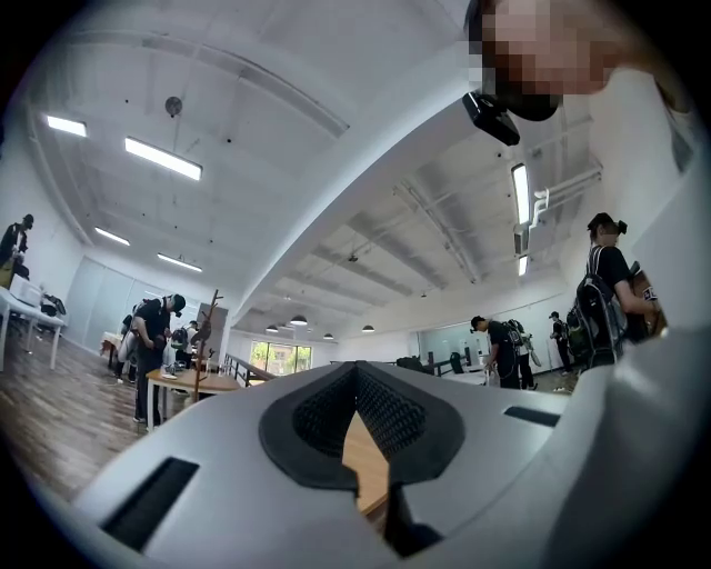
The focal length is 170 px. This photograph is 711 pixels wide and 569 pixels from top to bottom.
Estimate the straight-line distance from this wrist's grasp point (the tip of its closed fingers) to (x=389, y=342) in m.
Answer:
6.87

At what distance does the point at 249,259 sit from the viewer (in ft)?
13.25

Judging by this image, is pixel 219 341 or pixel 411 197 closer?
pixel 411 197

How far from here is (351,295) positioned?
600.6 centimetres

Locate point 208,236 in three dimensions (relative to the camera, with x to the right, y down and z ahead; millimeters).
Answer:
(-3455, -1098, 3126)

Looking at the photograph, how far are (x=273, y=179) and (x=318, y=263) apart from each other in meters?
2.57

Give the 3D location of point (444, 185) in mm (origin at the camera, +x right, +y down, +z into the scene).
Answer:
(1370, -1495, 2170)

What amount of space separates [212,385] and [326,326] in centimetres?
620.0

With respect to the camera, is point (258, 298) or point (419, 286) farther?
point (419, 286)

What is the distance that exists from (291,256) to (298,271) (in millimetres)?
3431

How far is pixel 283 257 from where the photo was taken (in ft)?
5.29

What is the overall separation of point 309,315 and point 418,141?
284.78 inches

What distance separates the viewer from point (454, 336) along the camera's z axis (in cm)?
550.1

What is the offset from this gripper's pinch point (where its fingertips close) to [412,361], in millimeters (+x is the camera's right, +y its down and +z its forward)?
(675, 888, 1718)

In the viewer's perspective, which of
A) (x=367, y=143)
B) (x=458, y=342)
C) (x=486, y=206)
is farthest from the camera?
(x=458, y=342)

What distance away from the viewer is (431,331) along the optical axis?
607.3 cm

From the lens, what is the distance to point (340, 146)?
1.47m

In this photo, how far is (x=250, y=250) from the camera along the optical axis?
3714 mm

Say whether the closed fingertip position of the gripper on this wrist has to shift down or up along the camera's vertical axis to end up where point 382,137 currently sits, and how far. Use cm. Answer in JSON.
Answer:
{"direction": "up", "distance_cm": 94.8}

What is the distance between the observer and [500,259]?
12.467ft

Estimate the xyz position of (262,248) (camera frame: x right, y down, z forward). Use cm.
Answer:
(-220.8, -82.2, 367.0)

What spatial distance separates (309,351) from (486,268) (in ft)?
23.51

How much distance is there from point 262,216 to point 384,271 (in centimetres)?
352.7

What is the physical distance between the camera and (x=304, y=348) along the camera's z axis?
6622 millimetres

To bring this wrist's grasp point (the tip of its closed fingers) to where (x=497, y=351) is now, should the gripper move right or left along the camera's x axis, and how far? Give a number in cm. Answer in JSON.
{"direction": "right", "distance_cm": 198.1}

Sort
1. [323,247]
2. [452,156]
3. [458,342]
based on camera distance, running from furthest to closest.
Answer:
1. [458,342]
2. [323,247]
3. [452,156]

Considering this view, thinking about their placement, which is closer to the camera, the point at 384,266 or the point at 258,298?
the point at 258,298
